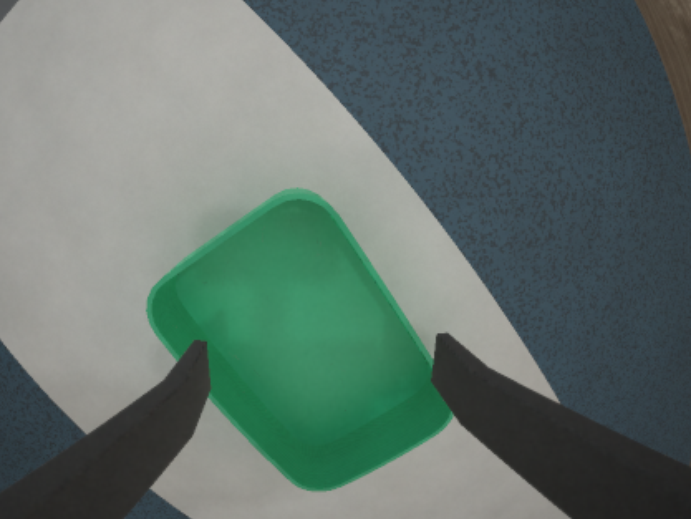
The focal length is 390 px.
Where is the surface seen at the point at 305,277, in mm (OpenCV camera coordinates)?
(-19, 9, 187)

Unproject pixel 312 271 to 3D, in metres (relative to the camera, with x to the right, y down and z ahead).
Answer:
(-0.016, 0.006, 0.186)

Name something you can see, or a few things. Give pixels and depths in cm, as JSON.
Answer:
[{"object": "tray", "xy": [302, 344], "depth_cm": 19.5}]

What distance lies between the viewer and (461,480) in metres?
0.241

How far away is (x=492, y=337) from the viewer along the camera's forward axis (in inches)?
8.45

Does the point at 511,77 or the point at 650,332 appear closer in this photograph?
the point at 511,77

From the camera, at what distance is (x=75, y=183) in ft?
0.530

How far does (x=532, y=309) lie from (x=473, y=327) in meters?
0.041

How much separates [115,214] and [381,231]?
13.5cm

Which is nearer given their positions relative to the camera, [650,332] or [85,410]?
[85,410]

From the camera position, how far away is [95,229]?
0.169m

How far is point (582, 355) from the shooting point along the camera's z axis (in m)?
0.232

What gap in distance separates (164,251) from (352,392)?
124 mm

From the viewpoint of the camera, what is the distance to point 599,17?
0.182 m

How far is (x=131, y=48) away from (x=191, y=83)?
3.9cm

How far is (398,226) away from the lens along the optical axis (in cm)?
19.1

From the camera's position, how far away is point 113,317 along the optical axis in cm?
18.1
